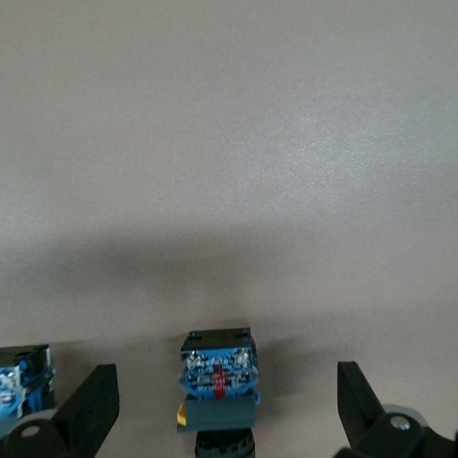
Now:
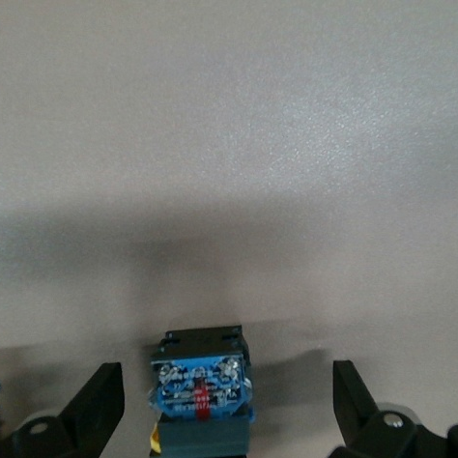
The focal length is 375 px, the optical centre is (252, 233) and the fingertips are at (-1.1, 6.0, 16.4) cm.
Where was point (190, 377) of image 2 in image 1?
[211, 364]
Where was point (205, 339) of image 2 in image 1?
[221, 337]
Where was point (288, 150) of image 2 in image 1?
[288, 189]
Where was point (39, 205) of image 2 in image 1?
[93, 229]
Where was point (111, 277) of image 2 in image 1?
[147, 287]
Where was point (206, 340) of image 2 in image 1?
[222, 337]
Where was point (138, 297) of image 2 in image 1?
[168, 302]
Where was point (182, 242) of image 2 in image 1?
[204, 260]
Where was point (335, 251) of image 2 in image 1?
[326, 269]
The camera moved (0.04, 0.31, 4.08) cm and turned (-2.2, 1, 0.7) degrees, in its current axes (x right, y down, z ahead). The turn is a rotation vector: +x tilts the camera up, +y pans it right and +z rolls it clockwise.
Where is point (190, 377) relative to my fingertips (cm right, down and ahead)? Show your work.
Match in image 1: (211, 364)
Lens distortion: small
Corrected for the turn = (211, 364) rotated by (2.2, -1, -0.7) degrees = (206, 349)
Shift in y = 349 - 377 = -28 px
Pixels from centre = 349 - 233 = 116 px
Depth = (focal length × move down - pixels from centre × move ahead) / shift = (375 × 0.31 - 116 × 4.08) / (-28) = (116.25 - 473.28) / (-28) = -357.03 / (-28) = 12.8 cm
Right of the camera = (x - centre x) × depth / focal length = (190 - 252) × 12.8 / 375 = -2.1 cm
Down from the camera = (y - centre y) × depth / focal length = (377 - 233) × 12.8 / 375 = 4.9 cm
Offset = (right, down, depth) - fingertips = (-2.1, 4.9, 12.8) - (-1.1, 6.0, 16.4) = (-1.0, -1.1, -3.6) cm
Between the fingers? maybe
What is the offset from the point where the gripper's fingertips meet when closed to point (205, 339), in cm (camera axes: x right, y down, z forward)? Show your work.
Match in image 1: (221, 337)
Lens distortion: small
Corrected for the turn = (221, 337) rotated by (2.2, -1, -0.7) degrees = (216, 322)
Shift in y = 322 - 339 = -17 px
Pixels from centre = 322 - 233 = 89 px
Depth = (focal length × move down - pixels from centre × move ahead) / shift = (375 × 0.31 - 89 × 4.08) / (-17) = (116.25 - 363.12) / (-17) = -246.87 / (-17) = 14.5 cm
Right of the camera = (x - centre x) × depth / focal length = (205 - 252) × 14.5 / 375 = -1.8 cm
Down from the camera = (y - centre y) × depth / focal length = (339 - 233) × 14.5 / 375 = 4.1 cm
Offset = (right, down, depth) - fingertips = (-1.8, 4.1, 14.5) - (-1.1, 6.0, 16.4) = (-0.7, -1.9, -1.9) cm
Between the fingers? no
